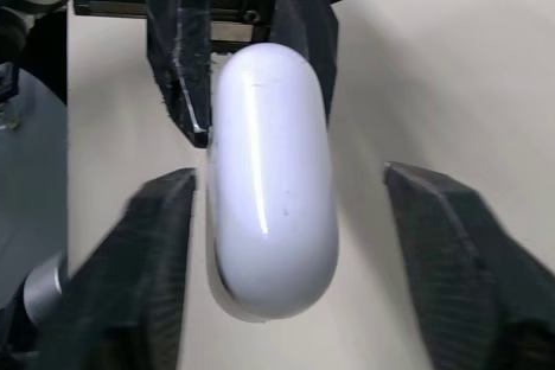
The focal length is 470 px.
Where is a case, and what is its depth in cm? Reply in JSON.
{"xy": [273, 180], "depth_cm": 7.7}
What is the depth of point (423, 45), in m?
0.27
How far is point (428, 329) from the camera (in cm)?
7.7
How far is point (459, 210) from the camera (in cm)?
7.4
